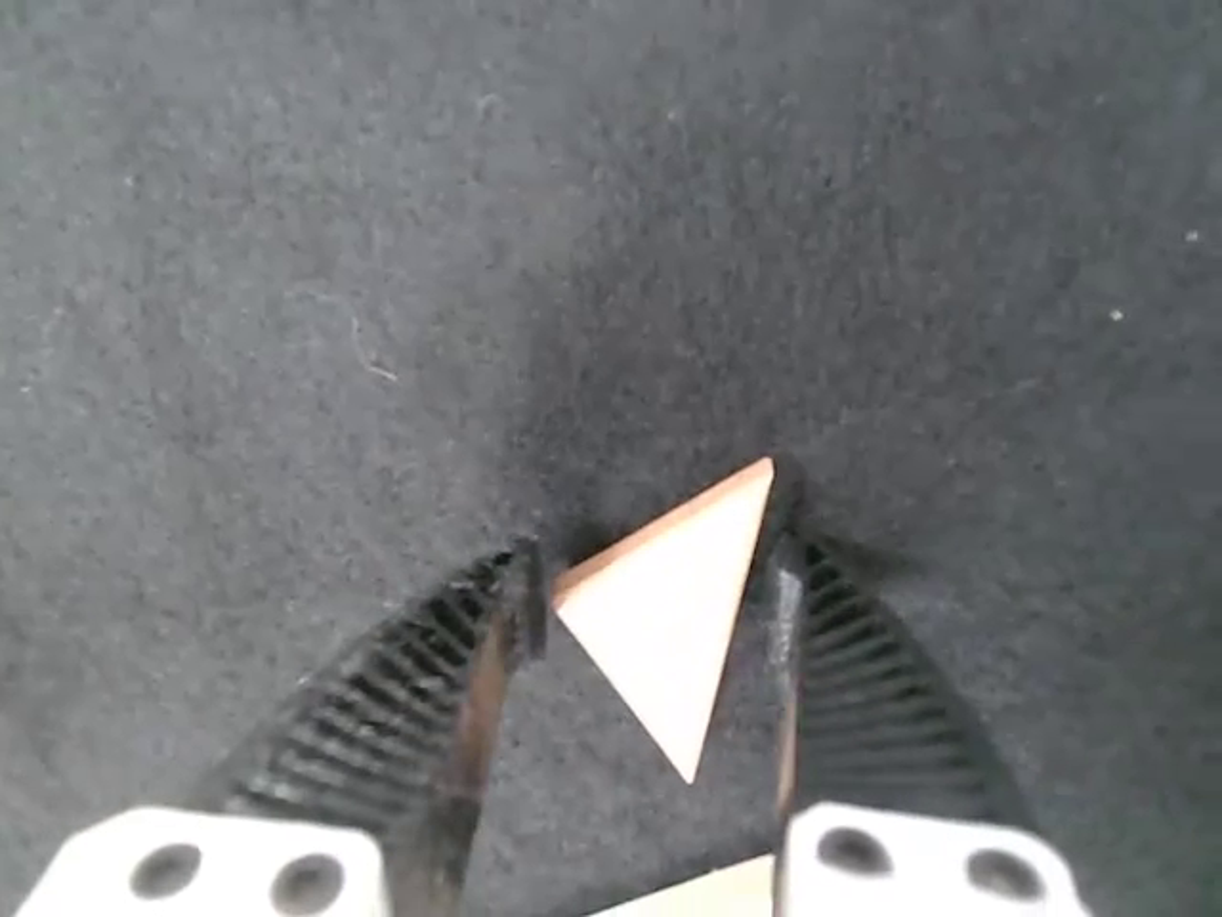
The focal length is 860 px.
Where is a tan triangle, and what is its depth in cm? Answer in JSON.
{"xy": [652, 602], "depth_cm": 11.9}
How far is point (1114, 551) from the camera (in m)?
0.112
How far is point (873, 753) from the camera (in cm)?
8.5
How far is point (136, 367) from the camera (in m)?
0.126
